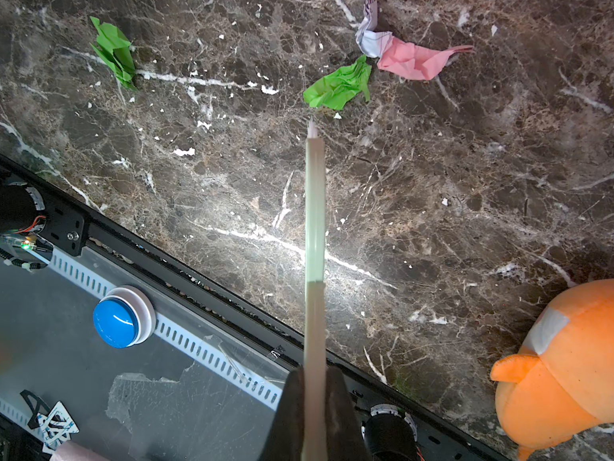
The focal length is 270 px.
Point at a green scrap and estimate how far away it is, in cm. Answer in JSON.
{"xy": [342, 84], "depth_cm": 28.6}
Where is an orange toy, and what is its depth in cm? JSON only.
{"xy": [604, 360], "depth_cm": 21.3}
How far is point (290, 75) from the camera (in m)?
0.30
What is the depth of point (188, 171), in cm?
35.5
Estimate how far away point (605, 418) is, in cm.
23.0
